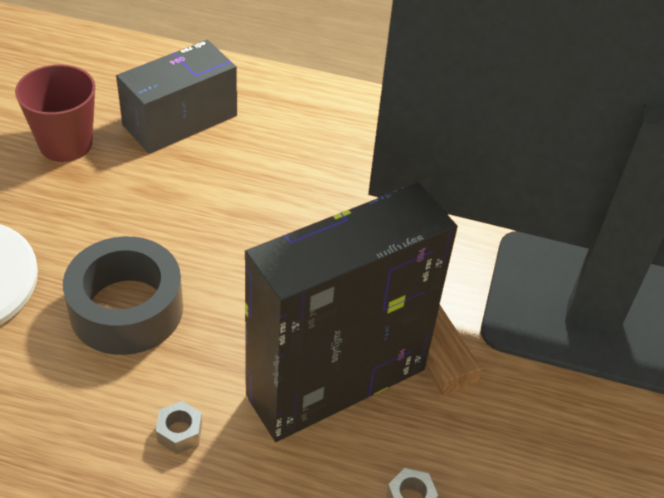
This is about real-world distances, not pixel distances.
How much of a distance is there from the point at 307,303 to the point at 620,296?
360 mm

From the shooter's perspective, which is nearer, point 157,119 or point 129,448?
point 129,448

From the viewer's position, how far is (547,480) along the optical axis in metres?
0.894

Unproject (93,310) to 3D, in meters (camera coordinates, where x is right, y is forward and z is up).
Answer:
(-0.228, 0.931, -0.059)

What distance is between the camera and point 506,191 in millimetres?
938

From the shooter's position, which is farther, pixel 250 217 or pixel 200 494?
pixel 250 217

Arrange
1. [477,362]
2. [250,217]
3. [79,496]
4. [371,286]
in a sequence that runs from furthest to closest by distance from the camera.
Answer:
1. [250,217]
2. [477,362]
3. [79,496]
4. [371,286]

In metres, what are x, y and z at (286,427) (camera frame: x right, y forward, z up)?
(-0.041, 0.892, -0.163)

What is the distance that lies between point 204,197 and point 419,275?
1.187ft

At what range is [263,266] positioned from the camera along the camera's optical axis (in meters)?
0.766

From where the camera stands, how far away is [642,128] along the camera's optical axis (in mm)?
811

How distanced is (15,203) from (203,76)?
25.7 cm

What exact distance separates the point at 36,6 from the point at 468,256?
5.786ft

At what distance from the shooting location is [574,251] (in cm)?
107.4

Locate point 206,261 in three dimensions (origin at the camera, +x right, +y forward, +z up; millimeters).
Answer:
(-135, 1045, -13)

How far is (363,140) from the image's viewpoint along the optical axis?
46.82 inches

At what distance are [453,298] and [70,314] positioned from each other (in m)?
0.393

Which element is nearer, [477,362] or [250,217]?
[477,362]

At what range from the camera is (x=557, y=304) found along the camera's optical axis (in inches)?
40.24

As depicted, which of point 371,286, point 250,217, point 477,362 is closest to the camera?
point 371,286

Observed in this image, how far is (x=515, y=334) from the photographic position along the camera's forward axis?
99.2 centimetres

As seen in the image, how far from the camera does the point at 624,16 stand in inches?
30.40

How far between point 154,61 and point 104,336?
0.369m
